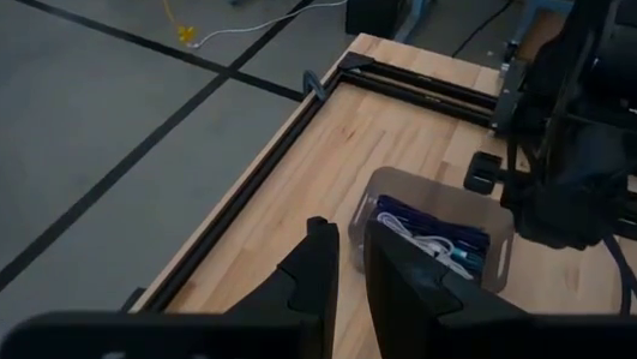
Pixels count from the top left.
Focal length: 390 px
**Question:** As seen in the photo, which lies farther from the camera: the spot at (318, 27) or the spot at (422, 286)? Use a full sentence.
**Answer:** For the spot at (318, 27) versus the spot at (422, 286), the deeper object is the spot at (318, 27).

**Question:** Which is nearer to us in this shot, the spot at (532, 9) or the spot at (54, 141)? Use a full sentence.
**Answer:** Between the spot at (532, 9) and the spot at (54, 141), the one closer to the camera is the spot at (532, 9).

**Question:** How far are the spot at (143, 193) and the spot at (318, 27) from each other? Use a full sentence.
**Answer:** Going straight from the spot at (143, 193) to the spot at (318, 27) covers 1.62 meters.

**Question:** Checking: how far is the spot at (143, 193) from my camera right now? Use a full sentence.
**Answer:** The distance between the lens and the spot at (143, 193) is 1.78 meters.

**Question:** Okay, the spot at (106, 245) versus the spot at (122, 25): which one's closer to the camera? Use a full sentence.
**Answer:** From the camera's viewpoint, the closer of the spot at (106, 245) and the spot at (122, 25) is the spot at (106, 245).

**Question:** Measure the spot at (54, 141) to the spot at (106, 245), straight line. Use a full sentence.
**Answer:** The actual distance between the spot at (54, 141) and the spot at (106, 245) is close to 0.78 meters.

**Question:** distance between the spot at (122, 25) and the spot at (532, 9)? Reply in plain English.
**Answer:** Straight-line distance, the spot at (122, 25) to the spot at (532, 9): 2.54 meters.

